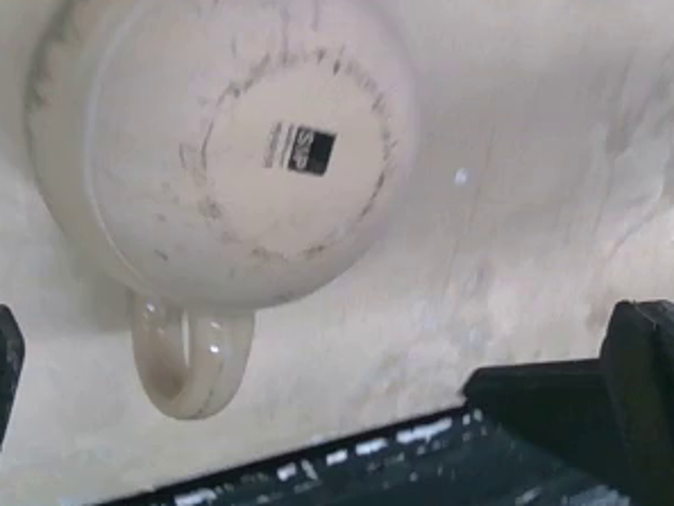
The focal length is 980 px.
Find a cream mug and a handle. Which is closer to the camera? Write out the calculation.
Cream mug: at (218, 80), depth ≈ 21.4 cm
Handle: at (191, 348), depth ≈ 26.1 cm
Compare the depths: 21.4 < 26.1
Closer: cream mug
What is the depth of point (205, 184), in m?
0.217
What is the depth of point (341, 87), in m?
0.228
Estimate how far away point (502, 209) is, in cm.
38.3
